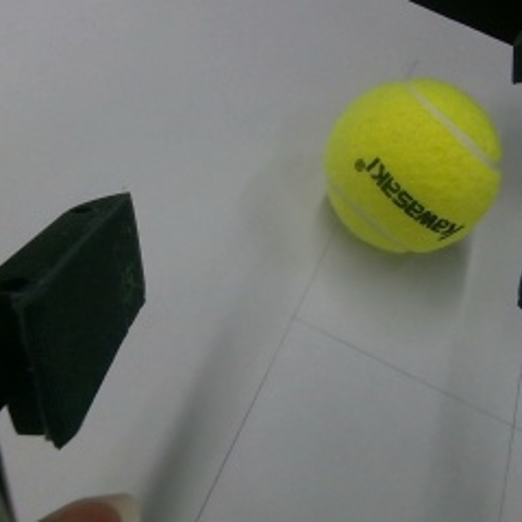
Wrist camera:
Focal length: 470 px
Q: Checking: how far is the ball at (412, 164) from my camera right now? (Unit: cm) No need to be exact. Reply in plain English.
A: The z-distance from the camera to the ball at (412, 164) is 16 cm.
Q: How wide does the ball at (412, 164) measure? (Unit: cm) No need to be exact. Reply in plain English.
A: The ball at (412, 164) is approximately 6 cm in width.
